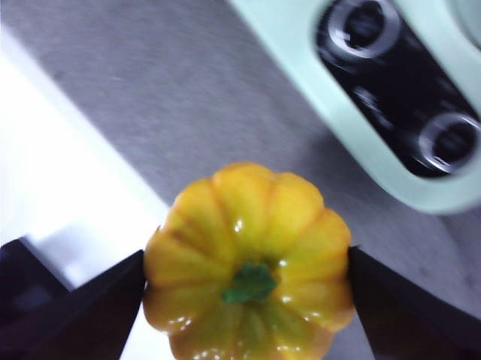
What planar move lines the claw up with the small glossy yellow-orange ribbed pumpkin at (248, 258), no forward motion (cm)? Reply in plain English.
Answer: 0.0 cm to the left and 1.2 cm up.
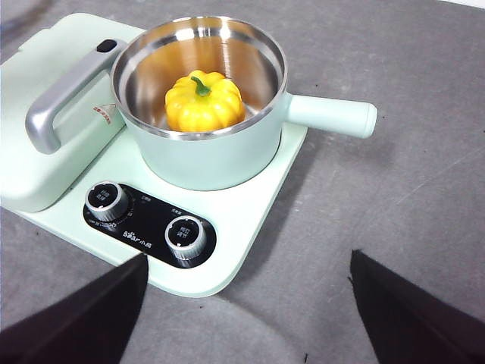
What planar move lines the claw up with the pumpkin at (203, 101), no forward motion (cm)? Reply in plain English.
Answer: 4.4 cm to the left and 2.4 cm up.
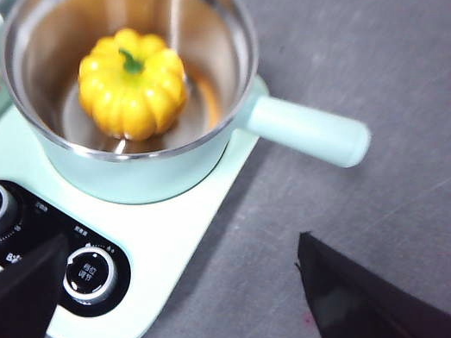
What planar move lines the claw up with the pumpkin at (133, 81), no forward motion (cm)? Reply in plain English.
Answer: 3.4 cm to the left and 2.1 cm up.
